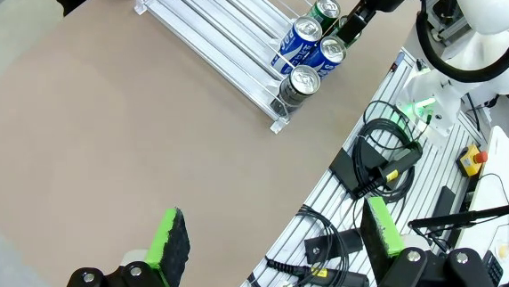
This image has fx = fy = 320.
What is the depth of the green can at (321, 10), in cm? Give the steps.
Physical size ≈ 5.1 cm
Endpoints: (313, 4), (335, 21)
Apparent size = √((335 − 313)² + (21 − 4)²) = 28 px
Depth = focal length × physical size ÷ apparent size = 320 × 5.1 ÷ 28 = 58.3 cm
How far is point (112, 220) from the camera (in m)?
0.48
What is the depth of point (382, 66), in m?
0.75
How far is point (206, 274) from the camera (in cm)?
49.4
